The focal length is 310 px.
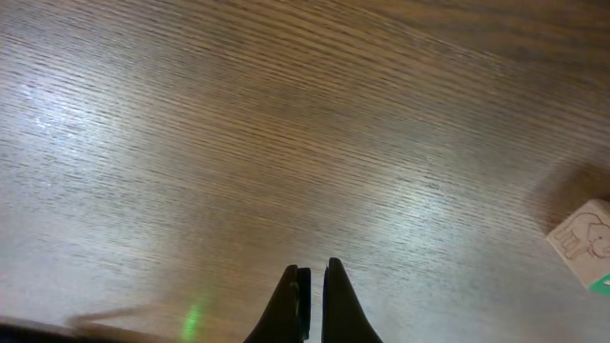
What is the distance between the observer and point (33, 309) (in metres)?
0.246

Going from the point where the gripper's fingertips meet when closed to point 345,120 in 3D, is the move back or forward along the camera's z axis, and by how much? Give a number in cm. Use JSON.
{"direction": "forward", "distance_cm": 3.5}

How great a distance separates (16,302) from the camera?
0.793ft

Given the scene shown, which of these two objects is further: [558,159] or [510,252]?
[510,252]

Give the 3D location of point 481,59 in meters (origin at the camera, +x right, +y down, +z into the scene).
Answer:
(0.064, -0.041, 0.112)

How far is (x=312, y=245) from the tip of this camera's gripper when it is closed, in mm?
83

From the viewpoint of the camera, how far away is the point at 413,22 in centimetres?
10.7

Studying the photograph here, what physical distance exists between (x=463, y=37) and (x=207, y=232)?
15.6cm

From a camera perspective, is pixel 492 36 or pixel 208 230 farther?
pixel 208 230

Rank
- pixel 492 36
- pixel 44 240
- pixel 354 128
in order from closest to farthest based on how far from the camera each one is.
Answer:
pixel 492 36 → pixel 354 128 → pixel 44 240

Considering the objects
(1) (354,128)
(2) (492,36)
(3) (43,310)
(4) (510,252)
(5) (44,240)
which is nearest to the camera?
(2) (492,36)

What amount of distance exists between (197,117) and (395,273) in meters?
0.143

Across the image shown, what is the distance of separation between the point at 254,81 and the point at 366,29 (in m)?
0.047

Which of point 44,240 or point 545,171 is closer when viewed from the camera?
point 545,171

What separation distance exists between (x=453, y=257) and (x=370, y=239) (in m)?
0.050

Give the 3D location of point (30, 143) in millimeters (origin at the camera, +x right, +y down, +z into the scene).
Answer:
(-134, -14, 149)

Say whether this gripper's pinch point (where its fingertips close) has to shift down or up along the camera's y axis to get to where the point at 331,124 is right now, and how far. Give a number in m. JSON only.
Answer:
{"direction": "up", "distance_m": 0.054}

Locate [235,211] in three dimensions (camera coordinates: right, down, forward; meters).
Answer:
(-0.037, 0.021, 0.166)

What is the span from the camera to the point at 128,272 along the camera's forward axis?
207mm

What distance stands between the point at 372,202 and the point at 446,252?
5.7 cm

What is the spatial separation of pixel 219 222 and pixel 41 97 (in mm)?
99

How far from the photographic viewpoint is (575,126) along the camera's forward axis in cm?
12.4

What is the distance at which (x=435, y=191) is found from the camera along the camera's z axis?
14.8 centimetres

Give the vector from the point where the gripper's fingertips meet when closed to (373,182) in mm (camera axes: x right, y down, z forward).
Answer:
(33, -29, 53)

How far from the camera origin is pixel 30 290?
23.0 centimetres

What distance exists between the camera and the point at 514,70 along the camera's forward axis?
0.113 meters

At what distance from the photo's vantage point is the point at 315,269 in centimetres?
19.0
